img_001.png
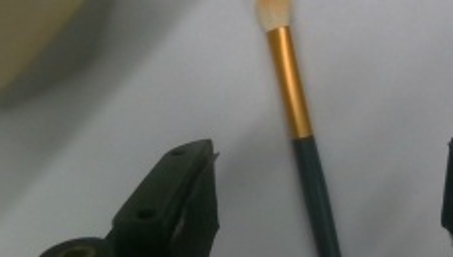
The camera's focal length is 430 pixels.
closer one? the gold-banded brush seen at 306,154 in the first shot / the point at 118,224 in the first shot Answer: Closer: the point at 118,224 in the first shot
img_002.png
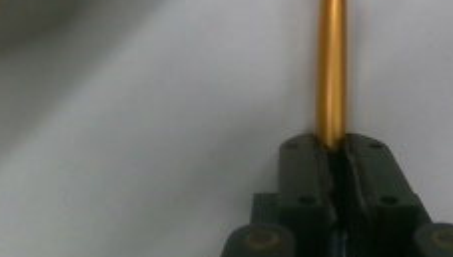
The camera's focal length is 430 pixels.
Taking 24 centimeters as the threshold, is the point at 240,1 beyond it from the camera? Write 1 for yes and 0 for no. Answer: 0
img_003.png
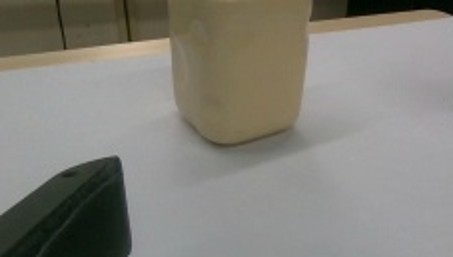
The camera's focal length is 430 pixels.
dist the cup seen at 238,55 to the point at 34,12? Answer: About 130.6 centimeters.
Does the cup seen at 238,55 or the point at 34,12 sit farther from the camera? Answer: Probably the point at 34,12.
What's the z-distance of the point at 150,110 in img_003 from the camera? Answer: Its depth is about 37.1 centimeters.
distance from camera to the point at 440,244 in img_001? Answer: Roughly 14.0 centimeters.
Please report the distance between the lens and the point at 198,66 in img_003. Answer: Around 29.6 centimeters.
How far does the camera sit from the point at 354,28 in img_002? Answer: Close to 10.3 centimeters.
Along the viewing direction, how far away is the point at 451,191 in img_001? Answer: It's about 9.1 centimeters away.
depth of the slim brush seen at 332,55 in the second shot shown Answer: Close to 9.9 centimeters.
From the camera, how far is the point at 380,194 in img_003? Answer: Around 27.5 centimeters.
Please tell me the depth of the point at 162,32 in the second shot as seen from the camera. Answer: Around 10.5 centimeters.
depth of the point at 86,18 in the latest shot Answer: It's about 149.4 centimeters away.
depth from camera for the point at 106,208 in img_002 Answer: The camera is 11.0 centimeters from the point at 106,208 in img_002.
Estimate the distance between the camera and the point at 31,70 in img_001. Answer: It's 14.0 centimeters away.
